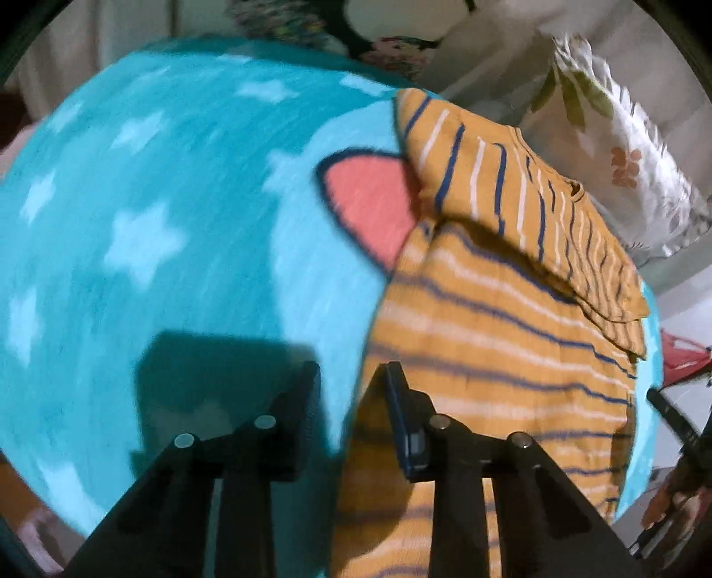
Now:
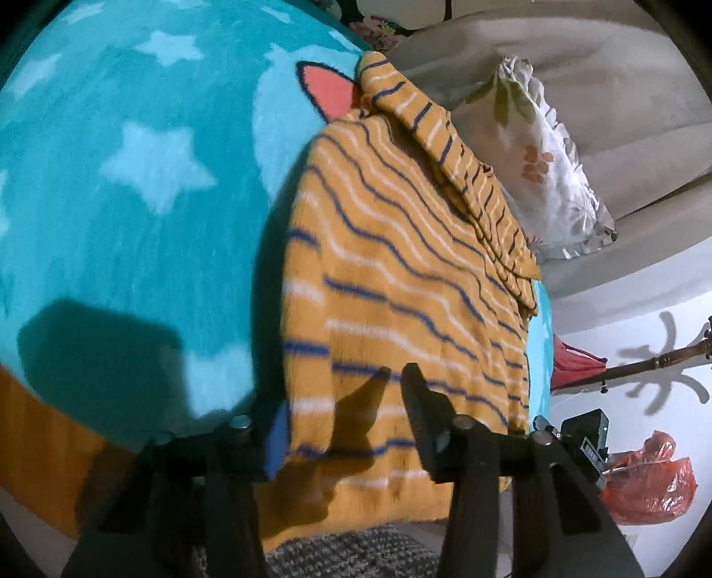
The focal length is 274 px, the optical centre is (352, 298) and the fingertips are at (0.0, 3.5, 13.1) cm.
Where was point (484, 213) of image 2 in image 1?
[589, 273]
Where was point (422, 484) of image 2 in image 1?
out of view
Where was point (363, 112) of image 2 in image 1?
[427, 227]
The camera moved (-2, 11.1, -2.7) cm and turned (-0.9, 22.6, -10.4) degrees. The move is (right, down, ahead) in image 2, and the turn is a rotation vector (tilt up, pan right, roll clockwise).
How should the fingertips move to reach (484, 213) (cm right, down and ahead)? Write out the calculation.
Same point in image 1: (589, 273)
Lens distortion: too large to triangulate
Depth ~ 29.2 cm
Right of the camera ~ 15.8 cm
Down from the camera ~ -10.3 cm
From the fingertips = (right, down, depth) - fingertips = (15.8, -10.3, 29.2) - (0.0, 3.5, 13.1) = (15.8, -13.8, 16.1) cm
If I closed now, would that point be between the fingertips? no
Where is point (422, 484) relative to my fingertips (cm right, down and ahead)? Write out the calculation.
Same point in image 1: out of view, so can't triangulate
Depth ~ 12.4 cm
Right of the camera ~ 3.9 cm
Down from the camera ~ 10.5 cm
From the fingertips = (right, down, depth) - fingertips = (3.9, 10.5, 12.4) - (0.0, 3.5, 13.1) = (3.9, 7.0, -0.7) cm
If I closed now, would that point be between the fingertips? no
